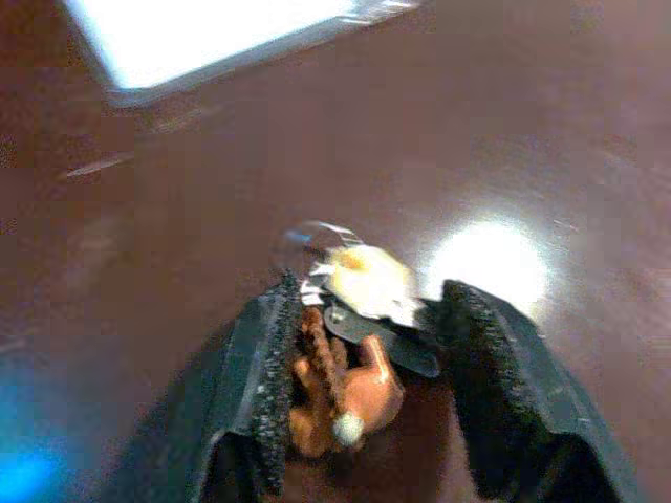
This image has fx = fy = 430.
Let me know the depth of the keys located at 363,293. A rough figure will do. approximately 4 inches
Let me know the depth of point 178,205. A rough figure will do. approximately 5 inches
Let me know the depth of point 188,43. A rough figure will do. approximately 5 inches
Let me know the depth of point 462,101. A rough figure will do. approximately 6 inches
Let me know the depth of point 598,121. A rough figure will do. approximately 6 inches
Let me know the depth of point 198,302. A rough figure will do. approximately 4 inches
